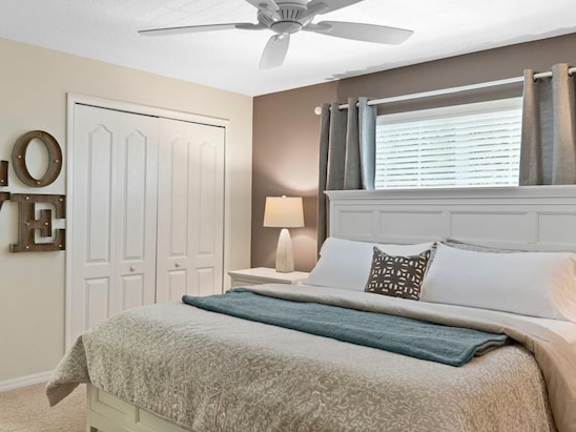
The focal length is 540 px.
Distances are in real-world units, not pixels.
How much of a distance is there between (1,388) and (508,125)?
3.79 m

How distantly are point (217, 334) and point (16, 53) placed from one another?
2.57m

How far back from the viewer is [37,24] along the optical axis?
3.23 metres

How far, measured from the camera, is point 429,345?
2043 mm

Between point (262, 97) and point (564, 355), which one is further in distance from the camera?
point (262, 97)

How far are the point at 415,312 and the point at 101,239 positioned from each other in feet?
8.33

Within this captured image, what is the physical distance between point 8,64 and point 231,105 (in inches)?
78.2

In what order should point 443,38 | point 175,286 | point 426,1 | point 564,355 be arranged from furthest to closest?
1. point 175,286
2. point 443,38
3. point 426,1
4. point 564,355

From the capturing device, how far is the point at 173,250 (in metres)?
4.56

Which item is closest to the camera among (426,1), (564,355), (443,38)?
(564,355)

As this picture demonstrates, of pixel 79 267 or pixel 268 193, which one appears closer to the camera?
pixel 79 267

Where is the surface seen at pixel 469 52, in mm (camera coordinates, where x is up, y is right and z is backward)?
(1133, 1252, -3726)

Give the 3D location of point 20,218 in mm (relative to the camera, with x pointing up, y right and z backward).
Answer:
(-14, -1808, -3577)

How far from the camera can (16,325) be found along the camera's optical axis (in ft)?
11.8

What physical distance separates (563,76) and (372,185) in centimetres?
151

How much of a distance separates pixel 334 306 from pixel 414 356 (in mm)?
920

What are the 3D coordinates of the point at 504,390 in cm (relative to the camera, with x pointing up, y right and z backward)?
(-60, 74, -187)

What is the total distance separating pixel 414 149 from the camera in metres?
4.10

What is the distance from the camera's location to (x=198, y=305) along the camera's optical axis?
113 inches

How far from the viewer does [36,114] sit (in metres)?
3.69

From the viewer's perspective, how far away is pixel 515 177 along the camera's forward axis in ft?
11.8

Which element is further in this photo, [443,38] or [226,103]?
[226,103]

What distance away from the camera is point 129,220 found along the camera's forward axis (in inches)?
167
